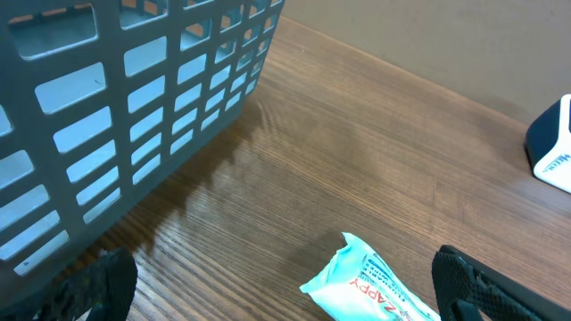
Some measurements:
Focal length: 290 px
- the bright candy bag located at (358,290) separation from fingertips: 11.8 cm
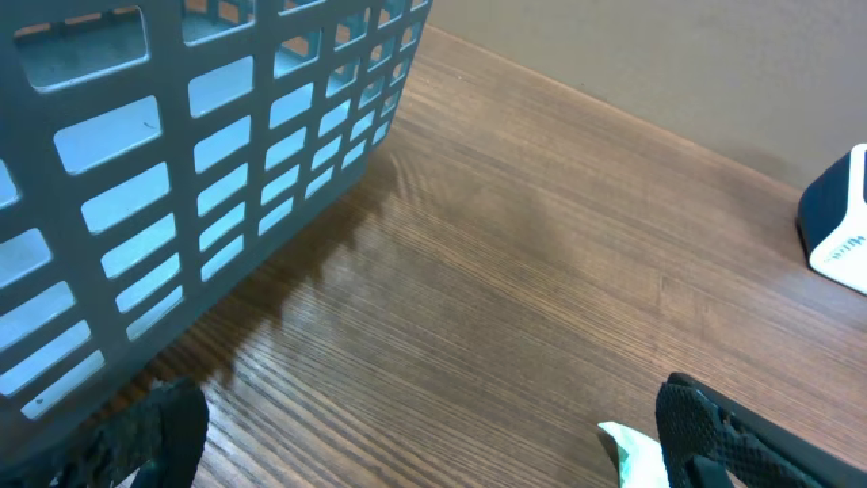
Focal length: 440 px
- the basket located at (172,209) separation from fingertips: 11.2 cm
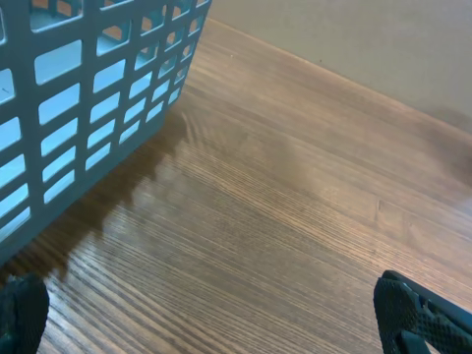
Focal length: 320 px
- the basket located at (29,85) separation from fingertips: 10.7 cm
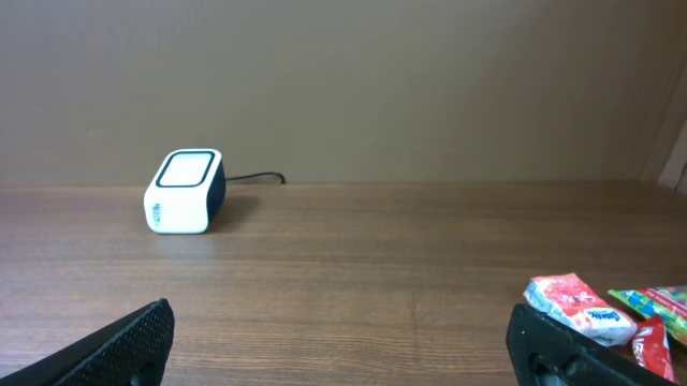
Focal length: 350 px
- the red packet located at (649,341) separation from fingertips: 33.3 cm
